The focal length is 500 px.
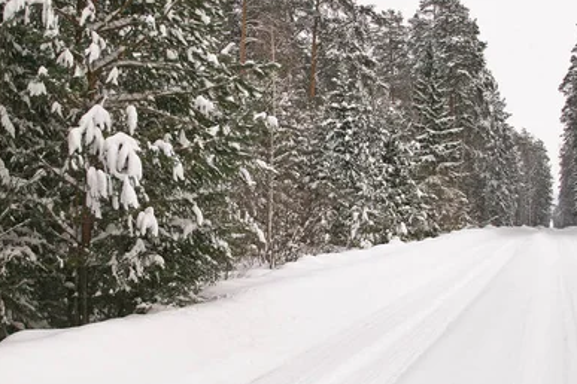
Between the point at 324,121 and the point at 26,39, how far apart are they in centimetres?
1563

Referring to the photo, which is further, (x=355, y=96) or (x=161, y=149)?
(x=355, y=96)

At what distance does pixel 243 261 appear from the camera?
679 inches

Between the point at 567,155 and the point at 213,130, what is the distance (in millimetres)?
60234

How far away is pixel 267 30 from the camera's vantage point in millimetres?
20235

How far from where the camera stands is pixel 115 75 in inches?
284

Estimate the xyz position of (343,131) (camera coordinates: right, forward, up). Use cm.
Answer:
(227, 2140, 255)

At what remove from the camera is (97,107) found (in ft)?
20.6

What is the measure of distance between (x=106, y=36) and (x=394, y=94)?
3380 cm

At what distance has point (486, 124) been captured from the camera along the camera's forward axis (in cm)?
3662

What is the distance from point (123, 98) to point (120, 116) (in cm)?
47

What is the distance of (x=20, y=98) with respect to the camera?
25.5 ft

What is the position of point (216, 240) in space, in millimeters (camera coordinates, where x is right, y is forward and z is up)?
(-1138, 7823, -763)

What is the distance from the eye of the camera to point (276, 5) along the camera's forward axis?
2151cm

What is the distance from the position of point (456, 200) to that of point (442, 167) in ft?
12.5

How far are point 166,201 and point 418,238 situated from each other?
2078 cm

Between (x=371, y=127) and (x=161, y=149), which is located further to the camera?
(x=371, y=127)

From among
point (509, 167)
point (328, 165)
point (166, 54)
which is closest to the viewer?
point (166, 54)

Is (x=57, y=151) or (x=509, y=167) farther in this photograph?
(x=509, y=167)

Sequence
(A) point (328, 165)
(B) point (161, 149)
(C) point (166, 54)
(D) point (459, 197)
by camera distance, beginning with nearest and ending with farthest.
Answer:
1. (B) point (161, 149)
2. (C) point (166, 54)
3. (A) point (328, 165)
4. (D) point (459, 197)

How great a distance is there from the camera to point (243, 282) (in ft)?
35.4

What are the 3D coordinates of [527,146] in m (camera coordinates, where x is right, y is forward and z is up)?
(33.20, 74.79, 6.48)

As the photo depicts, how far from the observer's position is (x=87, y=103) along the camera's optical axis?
7268 mm
